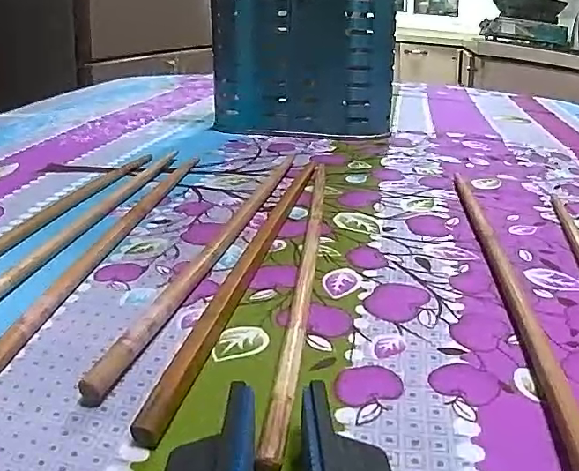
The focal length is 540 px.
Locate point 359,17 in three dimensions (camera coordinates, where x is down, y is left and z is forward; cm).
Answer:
(-16.0, -5.1, 37.2)

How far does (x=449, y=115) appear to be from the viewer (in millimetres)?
526

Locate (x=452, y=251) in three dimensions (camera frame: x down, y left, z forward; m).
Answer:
(0.006, -0.069, 0.222)

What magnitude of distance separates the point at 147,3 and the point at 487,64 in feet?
3.549

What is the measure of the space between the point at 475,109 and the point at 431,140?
20.6cm

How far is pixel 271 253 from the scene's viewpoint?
220 mm

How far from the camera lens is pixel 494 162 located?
14.22 inches

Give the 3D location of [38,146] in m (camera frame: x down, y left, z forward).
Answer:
(-0.076, 0.208, 0.413)

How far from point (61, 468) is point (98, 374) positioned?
3.2cm

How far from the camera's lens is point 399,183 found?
0.307 meters

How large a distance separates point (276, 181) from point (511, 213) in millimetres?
129

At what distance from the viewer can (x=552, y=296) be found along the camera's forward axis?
18.6 cm

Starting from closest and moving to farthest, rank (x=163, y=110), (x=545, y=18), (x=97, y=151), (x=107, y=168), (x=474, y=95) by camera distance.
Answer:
(x=107, y=168) → (x=97, y=151) → (x=163, y=110) → (x=474, y=95) → (x=545, y=18)

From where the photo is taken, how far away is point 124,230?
0.777 ft

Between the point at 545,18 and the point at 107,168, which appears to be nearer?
the point at 107,168

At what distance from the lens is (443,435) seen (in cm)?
12.2

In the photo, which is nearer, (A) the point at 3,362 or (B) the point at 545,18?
(A) the point at 3,362

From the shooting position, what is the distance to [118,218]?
0.254 m

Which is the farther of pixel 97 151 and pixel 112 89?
pixel 112 89

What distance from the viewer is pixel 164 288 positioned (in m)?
0.191

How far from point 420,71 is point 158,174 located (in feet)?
9.837

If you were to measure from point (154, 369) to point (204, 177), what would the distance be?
0.601ft

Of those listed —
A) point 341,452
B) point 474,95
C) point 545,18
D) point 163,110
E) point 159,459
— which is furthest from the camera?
point 545,18
